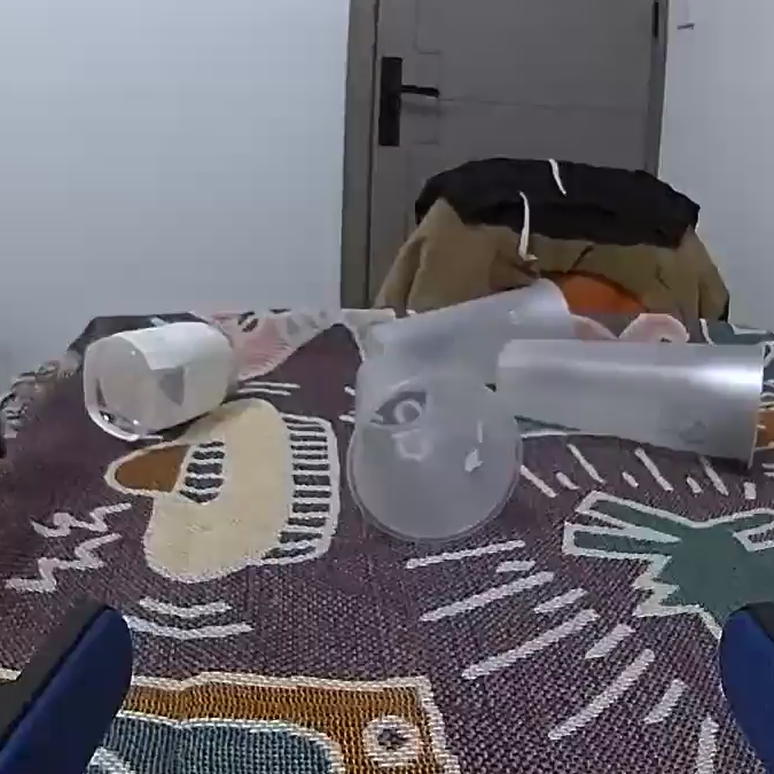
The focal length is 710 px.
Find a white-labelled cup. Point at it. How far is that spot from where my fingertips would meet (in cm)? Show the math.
Where the fingertips would meet: pixel (419, 584), depth ≈ 13.1 cm
White-labelled cup: pixel (157, 375), depth ≈ 42.2 cm
Ahead = object depth − fingertip depth = 42.2 − 13.1 = 29.1 cm
Right of the fingertips ≈ -16.5 cm
Down from the fingertips ≈ -5.0 cm
Straight-line distance = √(ahead² + right² + down²) = √(29.1² + (-16.5)² + (-5.0)²) = 33.8 cm
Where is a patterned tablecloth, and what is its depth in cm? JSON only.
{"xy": [530, 636], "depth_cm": 28.9}
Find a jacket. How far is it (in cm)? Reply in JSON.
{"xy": [553, 247], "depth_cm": 121.1}
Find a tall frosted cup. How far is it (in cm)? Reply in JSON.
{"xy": [633, 396], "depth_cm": 46.1}
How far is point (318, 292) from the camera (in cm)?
185.9
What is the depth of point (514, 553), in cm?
35.3
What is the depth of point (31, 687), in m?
0.08
